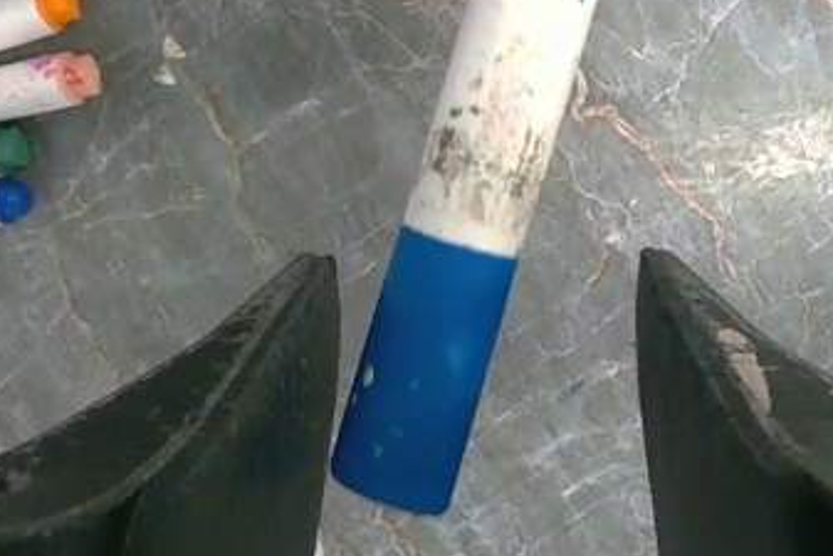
1. The blue cap at (426, 352) — how long is it (mm)?
30
2. the blue cap at (426, 352) how wide
In mm, please.
14
3. What distance separates the blue cap at (426, 352) from the camera (mm)?
121
